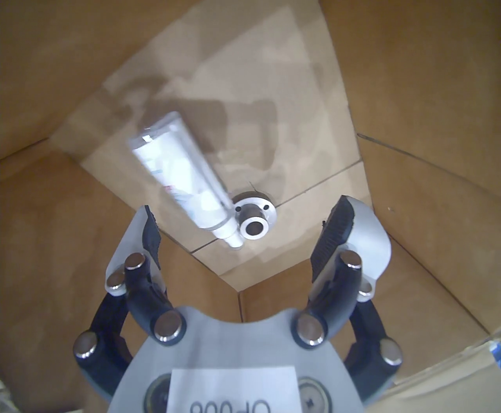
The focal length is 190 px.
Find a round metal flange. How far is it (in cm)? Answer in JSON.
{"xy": [255, 210], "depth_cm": 19.2}
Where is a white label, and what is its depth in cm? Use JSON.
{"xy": [267, 389], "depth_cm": 4.4}
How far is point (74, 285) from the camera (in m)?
0.112
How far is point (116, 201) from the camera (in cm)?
17.3
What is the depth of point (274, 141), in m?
0.169
